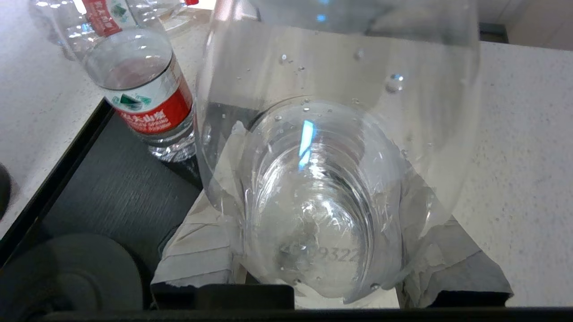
Q: At what distance from the camera does the surface at column 105, row 207 appear?
A: 28.0 cm
Q: Check: the surface at column 520, row 210 nearer than 19 cm to camera? (yes/no)
A: no
Q: distance from camera to the surface at column 43, row 86?
A: 33.4 cm
Q: whether the surface at column 137, row 75 is farther from the viewer than the surface at column 62, row 74
(yes/no)
A: no
Q: Compute the depth of the surface at column 15, row 62 in camera coordinates.
A: 35.2 cm
Q: what depth is the surface at column 491, row 64 at
A: 35.1 cm
Q: How far is the surface at column 491, row 64 to the surface at column 520, row 210?
A: 19.6 cm
